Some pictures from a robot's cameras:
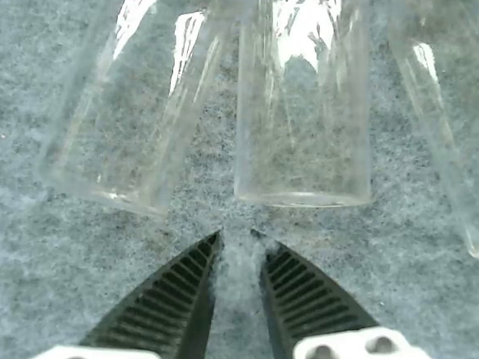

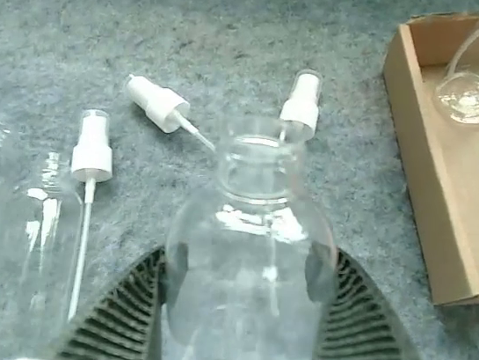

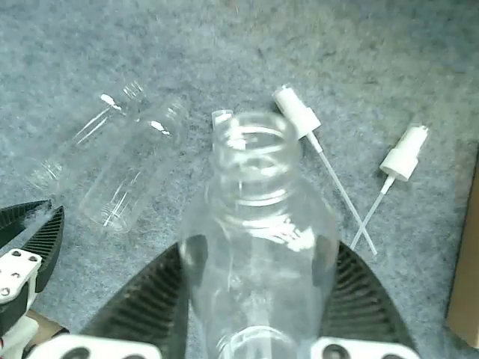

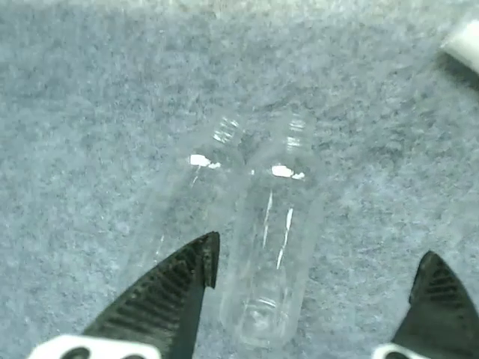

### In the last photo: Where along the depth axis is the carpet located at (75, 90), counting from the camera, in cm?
21.1cm

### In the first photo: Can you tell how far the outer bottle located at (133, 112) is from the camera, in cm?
14.1cm

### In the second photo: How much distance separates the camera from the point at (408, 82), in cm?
21.5cm

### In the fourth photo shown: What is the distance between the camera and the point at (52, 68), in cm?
21.2cm

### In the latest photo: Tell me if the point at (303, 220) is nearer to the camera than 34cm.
yep

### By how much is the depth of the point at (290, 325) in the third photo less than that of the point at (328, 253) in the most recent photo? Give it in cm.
8.1cm

